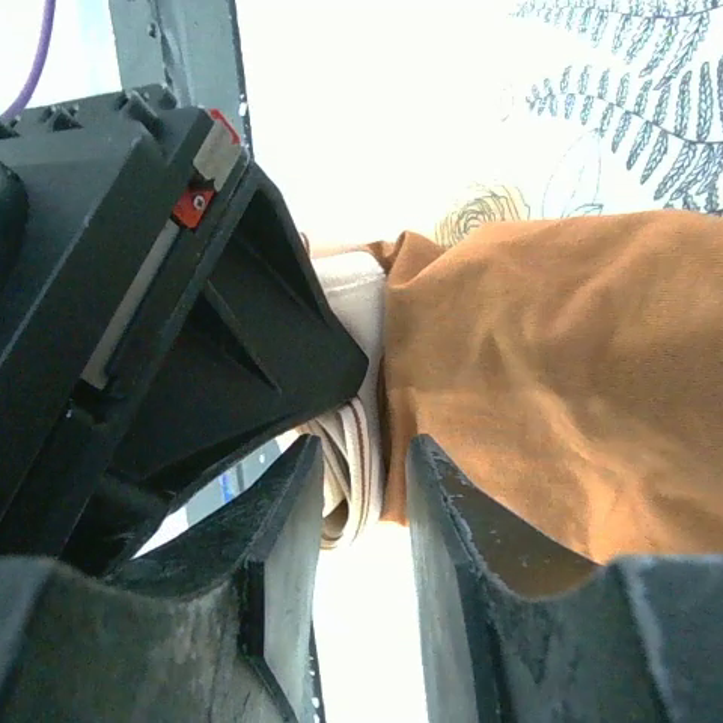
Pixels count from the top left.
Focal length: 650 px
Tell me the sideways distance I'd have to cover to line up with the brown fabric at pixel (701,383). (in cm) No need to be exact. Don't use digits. six centimetres to the right
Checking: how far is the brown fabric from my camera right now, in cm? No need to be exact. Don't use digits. twelve centimetres
